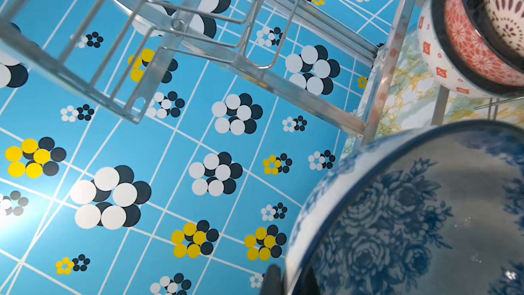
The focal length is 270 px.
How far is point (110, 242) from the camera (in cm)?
57.9
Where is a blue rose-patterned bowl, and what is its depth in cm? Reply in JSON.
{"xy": [431, 231], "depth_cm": 13.2}
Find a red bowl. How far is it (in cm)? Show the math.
Location: (476, 54)
Opposite edges: (446, 0), (514, 85)
Size in the image = √((514 − 446)² + (85 − 0)²) = 109 px
True size ≈ 7.8 cm
Depth = focal length × true size ÷ size in the image = 270 × 7.8 ÷ 109 = 19.3 cm
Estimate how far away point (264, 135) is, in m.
0.664
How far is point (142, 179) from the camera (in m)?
0.598
